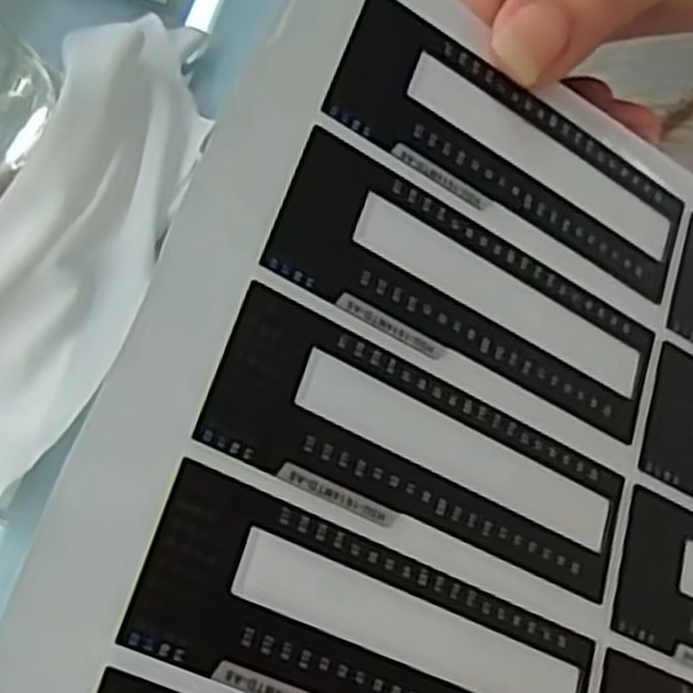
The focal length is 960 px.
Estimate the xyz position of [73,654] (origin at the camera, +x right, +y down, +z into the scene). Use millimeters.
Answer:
(-39, 44, 137)

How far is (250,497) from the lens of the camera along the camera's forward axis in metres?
0.156

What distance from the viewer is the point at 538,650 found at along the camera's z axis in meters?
0.179

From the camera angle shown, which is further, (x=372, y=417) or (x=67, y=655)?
(x=372, y=417)

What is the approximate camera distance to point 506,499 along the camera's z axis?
0.182 meters

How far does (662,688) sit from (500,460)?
0.054 m

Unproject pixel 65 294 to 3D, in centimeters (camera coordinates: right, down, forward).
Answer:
(-8.7, -1.6, 29.4)

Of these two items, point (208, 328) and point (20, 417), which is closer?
point (208, 328)

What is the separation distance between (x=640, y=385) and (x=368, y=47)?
0.089 metres

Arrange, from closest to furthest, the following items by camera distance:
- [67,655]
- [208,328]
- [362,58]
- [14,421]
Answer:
[67,655]
[208,328]
[362,58]
[14,421]

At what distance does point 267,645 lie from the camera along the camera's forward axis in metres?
0.153

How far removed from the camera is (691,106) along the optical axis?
9.89 inches

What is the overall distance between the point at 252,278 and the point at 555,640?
0.283 ft

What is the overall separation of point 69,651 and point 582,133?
143 mm

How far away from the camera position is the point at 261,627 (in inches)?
6.02

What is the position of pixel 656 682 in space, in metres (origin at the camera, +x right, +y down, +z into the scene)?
(0.059, 0.064, 0.191)

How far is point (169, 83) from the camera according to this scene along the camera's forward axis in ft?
1.080

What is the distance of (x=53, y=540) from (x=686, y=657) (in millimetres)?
126

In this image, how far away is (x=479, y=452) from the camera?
18.1cm

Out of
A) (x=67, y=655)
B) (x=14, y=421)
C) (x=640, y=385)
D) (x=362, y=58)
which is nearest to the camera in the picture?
(x=67, y=655)

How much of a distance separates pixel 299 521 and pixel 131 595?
0.031 metres

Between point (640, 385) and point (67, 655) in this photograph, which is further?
point (640, 385)

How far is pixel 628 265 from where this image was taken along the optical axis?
0.208 metres
